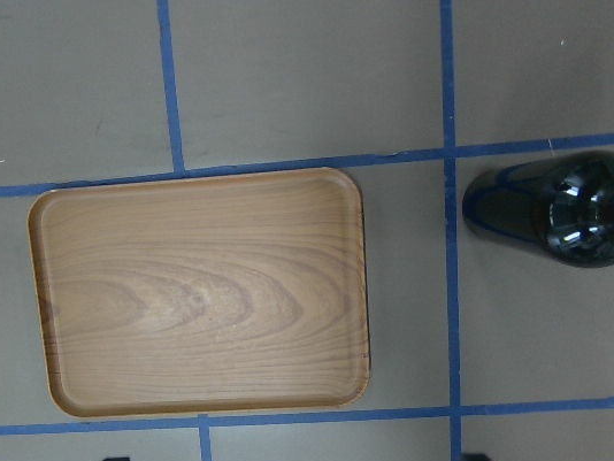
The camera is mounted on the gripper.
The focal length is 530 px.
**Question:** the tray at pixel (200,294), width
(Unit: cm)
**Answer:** The true width of the tray at pixel (200,294) is 31.2 cm.

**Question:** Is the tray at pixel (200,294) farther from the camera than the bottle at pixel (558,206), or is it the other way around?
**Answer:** Between the tray at pixel (200,294) and the bottle at pixel (558,206), the more distant from the lens is the tray.

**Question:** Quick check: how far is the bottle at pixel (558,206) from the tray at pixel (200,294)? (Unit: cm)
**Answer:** Straight-line distance, the bottle at pixel (558,206) to the tray at pixel (200,294): 30.4 cm.

